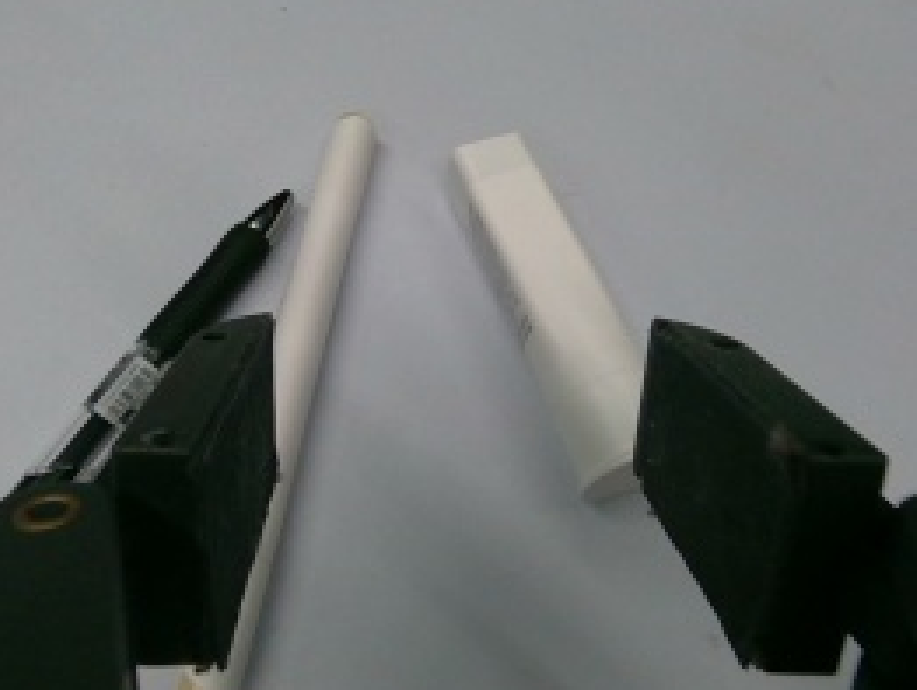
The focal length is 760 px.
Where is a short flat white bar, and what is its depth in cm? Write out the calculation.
Position in the image: (537, 295)
Endpoints: (519, 330), (606, 293)
Size in the image = sqrt((606 - 519)**2 + (330 - 293)**2) = 95 px
Actual size ~ 2.0 cm
Depth = focal length * actual size / size in the image = 760 * 2.0 / 95 = 16.0 cm
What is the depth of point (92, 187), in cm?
20.7
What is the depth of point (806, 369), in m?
0.183
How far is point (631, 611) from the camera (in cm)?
15.6
